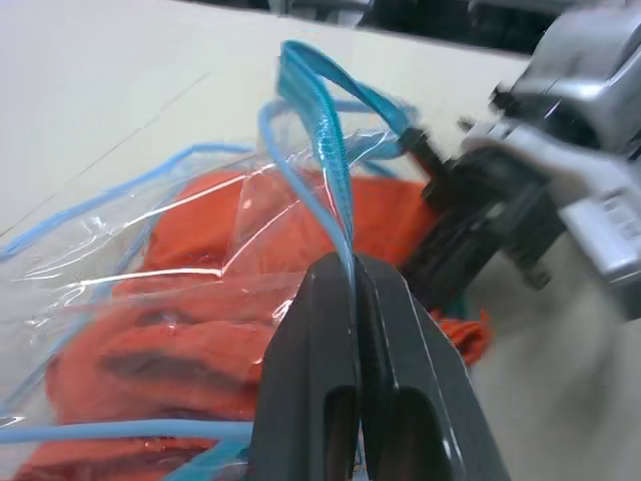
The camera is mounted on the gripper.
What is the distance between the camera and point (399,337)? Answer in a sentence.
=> That's 63 mm.
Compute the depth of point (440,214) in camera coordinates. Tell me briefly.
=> 188 mm, roughly.
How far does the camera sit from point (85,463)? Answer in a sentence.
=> I'd say 136 mm.
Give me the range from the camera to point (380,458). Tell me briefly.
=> 63 mm from the camera.
